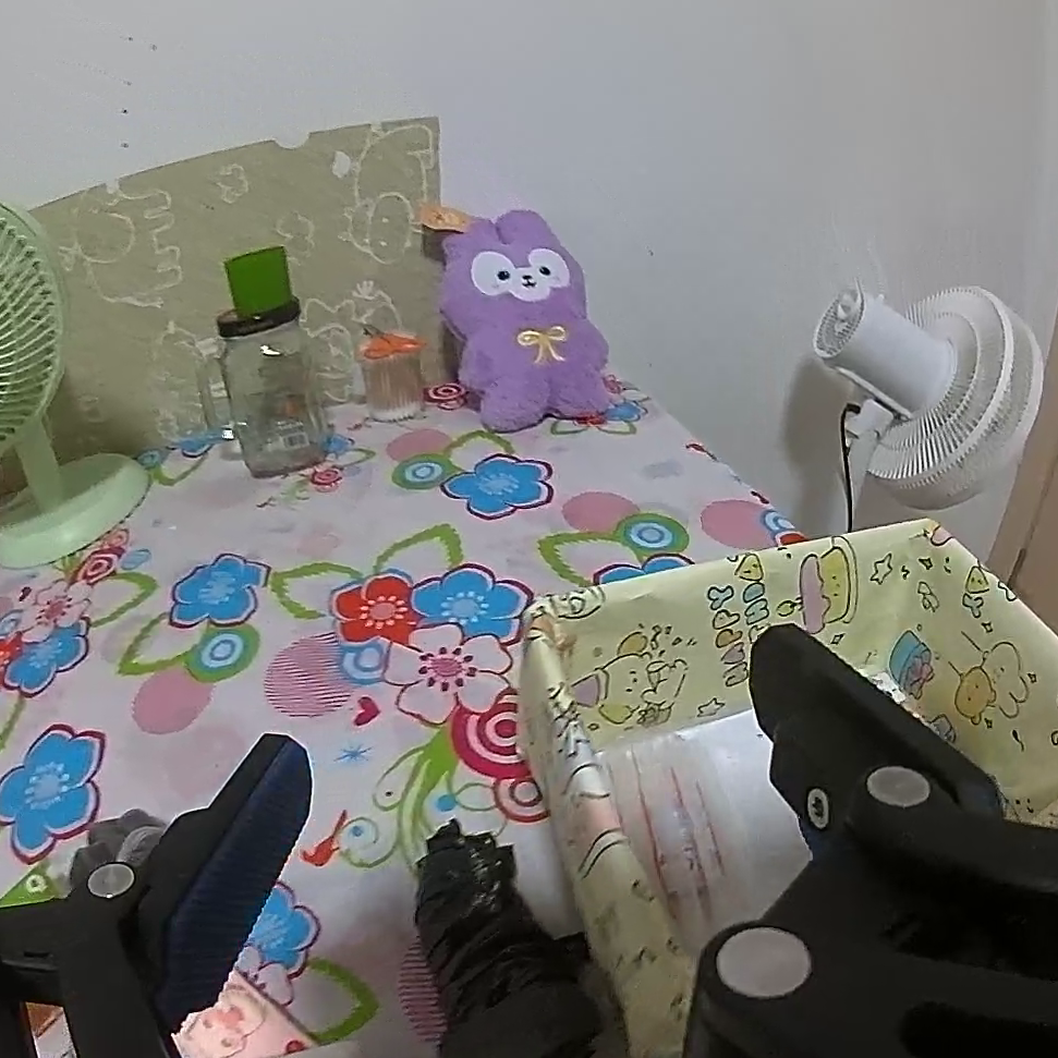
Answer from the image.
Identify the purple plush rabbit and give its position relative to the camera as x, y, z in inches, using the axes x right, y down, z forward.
-1.4, -9.4, 22.3
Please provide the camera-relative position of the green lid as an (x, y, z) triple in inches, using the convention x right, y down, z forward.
-9.0, -8.9, 18.1
